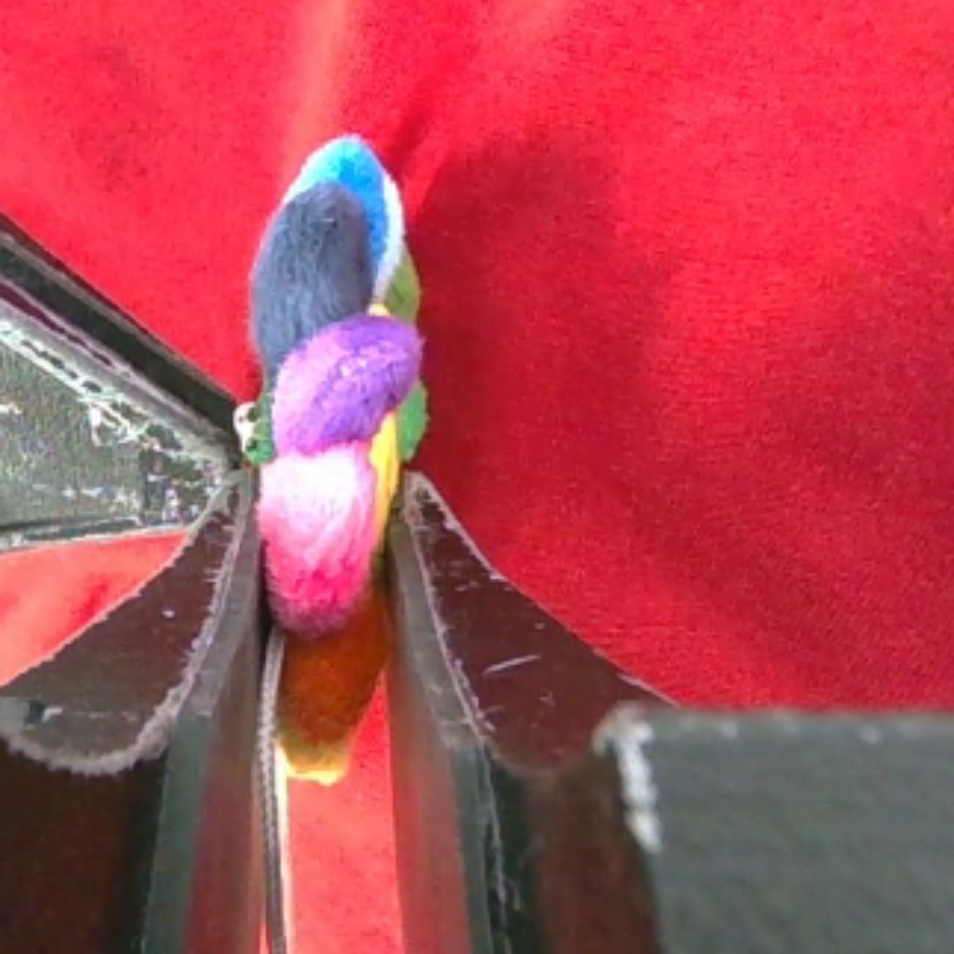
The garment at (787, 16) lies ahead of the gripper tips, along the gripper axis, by 1.2 inches.
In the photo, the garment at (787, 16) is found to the right of the gripper.
